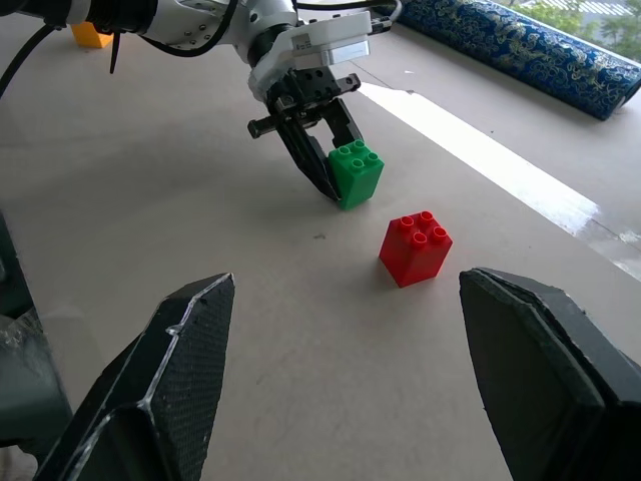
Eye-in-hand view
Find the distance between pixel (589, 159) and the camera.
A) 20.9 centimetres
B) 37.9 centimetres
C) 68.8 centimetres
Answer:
B) 37.9 centimetres
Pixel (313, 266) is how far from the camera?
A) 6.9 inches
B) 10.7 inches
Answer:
B) 10.7 inches
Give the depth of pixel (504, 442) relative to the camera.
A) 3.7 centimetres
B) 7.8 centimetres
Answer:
B) 7.8 centimetres
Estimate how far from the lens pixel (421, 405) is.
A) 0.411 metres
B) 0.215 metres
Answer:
B) 0.215 metres
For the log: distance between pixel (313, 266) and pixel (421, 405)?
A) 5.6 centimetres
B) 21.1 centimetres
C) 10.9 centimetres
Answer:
C) 10.9 centimetres
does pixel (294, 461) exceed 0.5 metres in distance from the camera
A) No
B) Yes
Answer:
A) No
